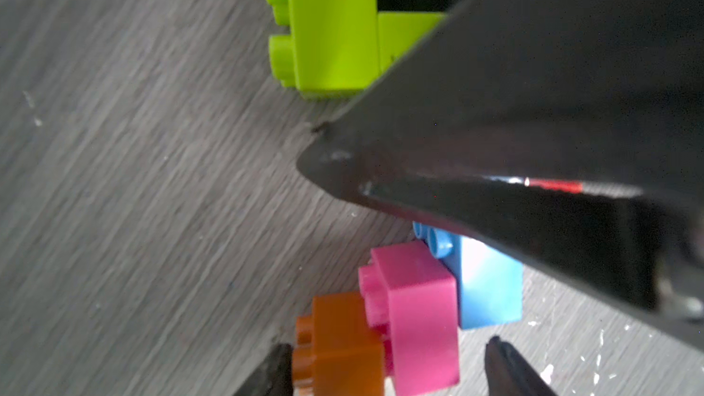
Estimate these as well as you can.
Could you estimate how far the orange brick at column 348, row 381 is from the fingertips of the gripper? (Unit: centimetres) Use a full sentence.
Distance from the claw tips to the orange brick at column 348, row 381 is estimated at 1.8 centimetres.
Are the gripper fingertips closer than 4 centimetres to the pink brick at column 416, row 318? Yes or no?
yes
